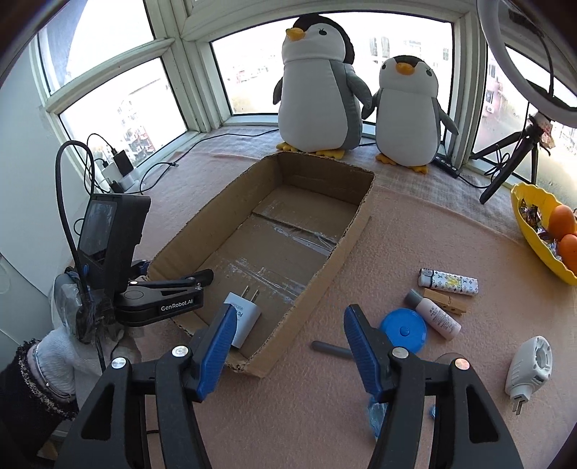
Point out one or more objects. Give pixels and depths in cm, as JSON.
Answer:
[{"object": "pink-covered desk", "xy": [396, 235], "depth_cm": 26.3}, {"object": "single white charger", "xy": [242, 312], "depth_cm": 20.3}]

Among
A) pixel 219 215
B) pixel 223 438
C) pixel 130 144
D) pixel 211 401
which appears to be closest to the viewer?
pixel 223 438

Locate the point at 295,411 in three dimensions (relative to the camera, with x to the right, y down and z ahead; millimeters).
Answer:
(5, 145, 164)

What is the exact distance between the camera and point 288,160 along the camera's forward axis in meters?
0.32

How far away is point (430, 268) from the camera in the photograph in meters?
0.23

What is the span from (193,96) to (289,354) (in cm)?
71.9

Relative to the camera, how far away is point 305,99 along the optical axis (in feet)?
1.10

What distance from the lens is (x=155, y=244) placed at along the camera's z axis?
13.05 inches

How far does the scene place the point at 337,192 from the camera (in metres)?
0.30

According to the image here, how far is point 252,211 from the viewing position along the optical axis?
0.32 m

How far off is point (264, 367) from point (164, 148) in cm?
68.9

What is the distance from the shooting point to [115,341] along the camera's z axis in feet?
0.47

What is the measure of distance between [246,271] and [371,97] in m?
0.36

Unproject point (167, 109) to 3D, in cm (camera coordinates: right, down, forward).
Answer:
(-38.5, -44.7, 52.3)

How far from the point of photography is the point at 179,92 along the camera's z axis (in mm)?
499

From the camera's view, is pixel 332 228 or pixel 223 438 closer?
pixel 223 438

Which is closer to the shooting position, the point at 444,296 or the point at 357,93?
the point at 444,296

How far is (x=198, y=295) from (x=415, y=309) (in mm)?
211
